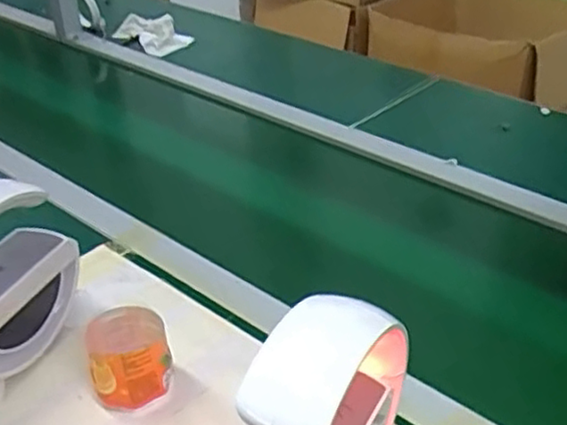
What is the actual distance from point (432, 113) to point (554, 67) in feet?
2.676

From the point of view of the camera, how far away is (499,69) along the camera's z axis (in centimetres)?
174.6

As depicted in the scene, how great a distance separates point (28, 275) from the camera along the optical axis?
55.3 cm

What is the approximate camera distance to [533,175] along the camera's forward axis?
3.208 feet

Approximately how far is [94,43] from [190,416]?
0.963 metres

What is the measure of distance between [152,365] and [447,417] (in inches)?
9.06

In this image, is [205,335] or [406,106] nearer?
[205,335]

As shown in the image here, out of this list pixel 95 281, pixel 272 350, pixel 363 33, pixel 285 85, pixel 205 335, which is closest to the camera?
pixel 272 350

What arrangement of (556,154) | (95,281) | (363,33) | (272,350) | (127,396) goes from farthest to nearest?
1. (363,33)
2. (556,154)
3. (95,281)
4. (127,396)
5. (272,350)

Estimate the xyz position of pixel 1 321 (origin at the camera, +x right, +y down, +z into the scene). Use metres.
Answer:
(-0.217, 0.084, 0.533)

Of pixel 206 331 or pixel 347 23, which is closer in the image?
pixel 206 331

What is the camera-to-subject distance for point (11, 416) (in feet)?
1.798

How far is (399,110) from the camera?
1.039 metres

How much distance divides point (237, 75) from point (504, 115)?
537 millimetres

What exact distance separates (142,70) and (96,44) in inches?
7.24

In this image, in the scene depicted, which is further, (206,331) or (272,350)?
(206,331)

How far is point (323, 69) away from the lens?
4.433ft

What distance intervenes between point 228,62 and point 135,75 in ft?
0.595

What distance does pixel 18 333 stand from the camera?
54.7 centimetres

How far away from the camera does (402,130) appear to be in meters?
1.035

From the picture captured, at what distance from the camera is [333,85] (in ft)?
4.261

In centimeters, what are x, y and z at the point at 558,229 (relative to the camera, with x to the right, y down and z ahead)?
(32.9, 2.0, 80.1)

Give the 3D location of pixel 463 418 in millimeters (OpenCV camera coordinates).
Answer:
(139, 160, 525)
